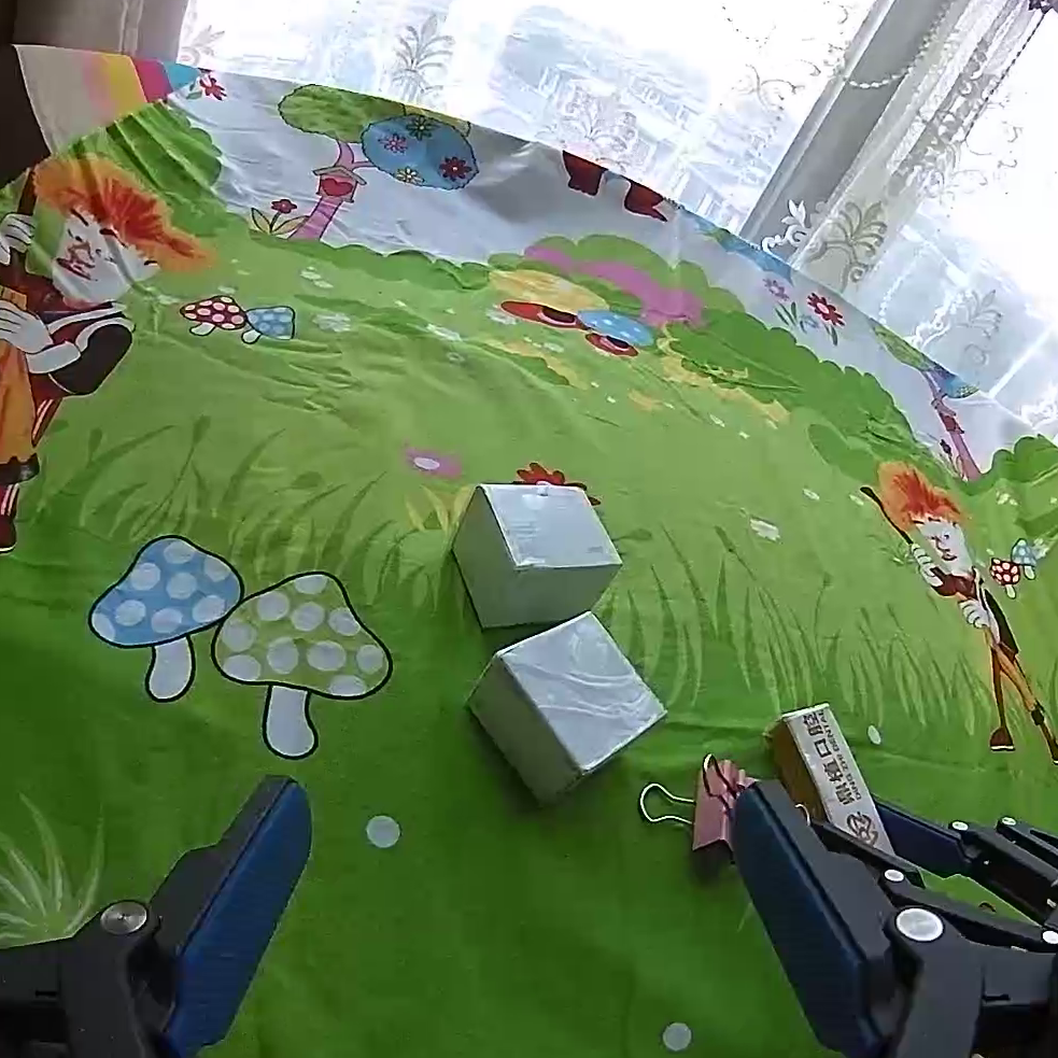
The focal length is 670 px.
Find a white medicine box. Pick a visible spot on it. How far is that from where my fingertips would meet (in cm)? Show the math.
Where the fingertips would meet: at (516, 777), depth ≈ 13.1 cm
White medicine box: at (533, 553), depth ≈ 22.1 cm
Ahead = object depth − fingertip depth = 22.1 − 13.1 = 9.0 cm
Right of the fingertips ≈ 0.5 cm
Down from the fingertips ≈ -5.2 cm
Distance = √(ahead² + right² + down²) = √(9.0² + 0.5² + (-5.2)²) = 10.4 cm
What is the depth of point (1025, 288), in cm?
51.3
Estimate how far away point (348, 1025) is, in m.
0.15
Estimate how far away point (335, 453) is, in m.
0.27
